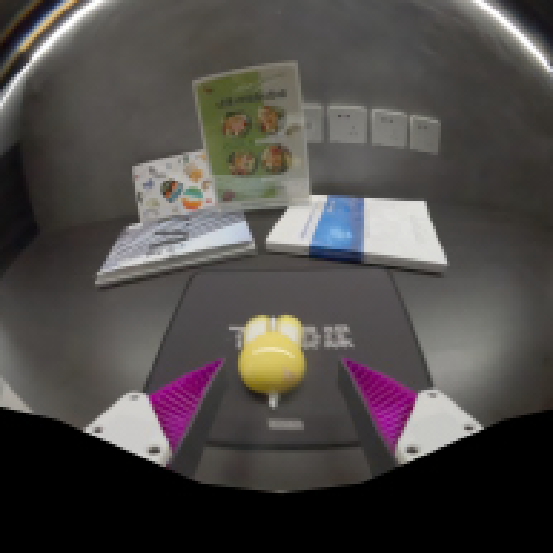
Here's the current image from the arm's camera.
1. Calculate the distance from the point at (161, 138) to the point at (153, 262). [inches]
13.6 in.
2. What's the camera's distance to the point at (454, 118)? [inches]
16.1 in.
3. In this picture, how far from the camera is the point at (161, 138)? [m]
0.502 m.
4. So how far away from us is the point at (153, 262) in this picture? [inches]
14.9 in.
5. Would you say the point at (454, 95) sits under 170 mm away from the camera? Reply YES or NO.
NO.
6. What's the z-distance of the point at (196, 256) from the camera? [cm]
39.4 cm.
